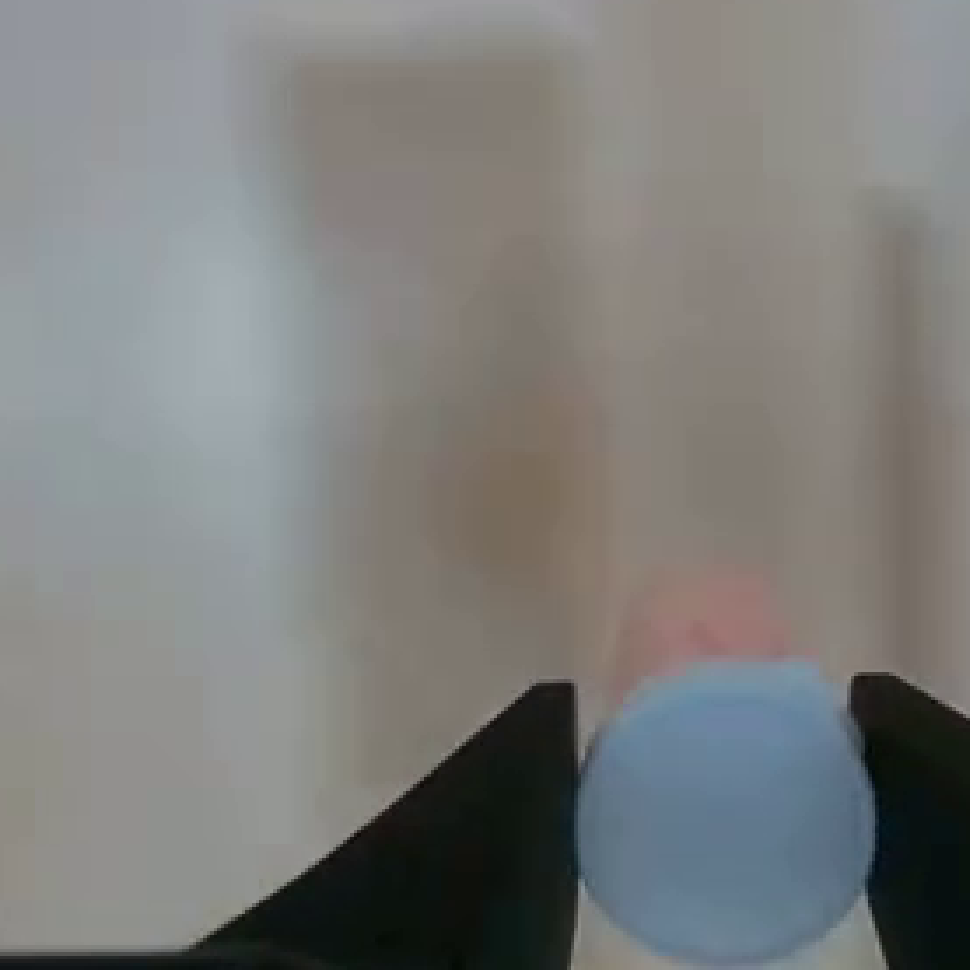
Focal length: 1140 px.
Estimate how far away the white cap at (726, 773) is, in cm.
9.4
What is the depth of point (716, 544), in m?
0.181
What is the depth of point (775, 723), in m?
0.093
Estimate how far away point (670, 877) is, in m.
0.092
